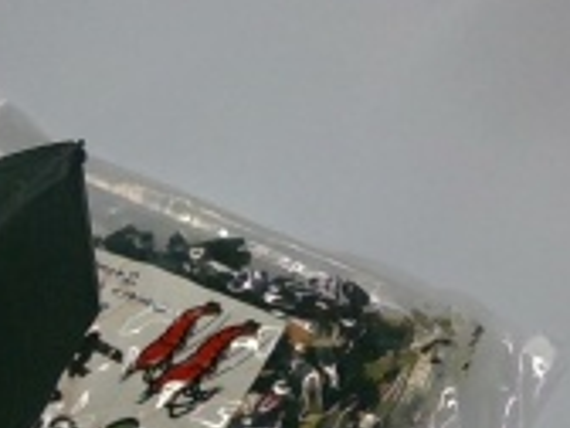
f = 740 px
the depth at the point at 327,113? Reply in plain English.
The point at 327,113 sits 0.338 metres from the camera.
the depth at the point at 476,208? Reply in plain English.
The point at 476,208 sits 0.305 metres from the camera.
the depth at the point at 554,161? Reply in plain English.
The point at 554,161 sits 0.325 metres from the camera.
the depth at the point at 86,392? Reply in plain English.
The point at 86,392 sits 0.222 metres from the camera.
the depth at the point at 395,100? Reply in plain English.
The point at 395,100 sits 0.346 metres from the camera.
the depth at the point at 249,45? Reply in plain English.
The point at 249,45 sits 0.367 metres from the camera.
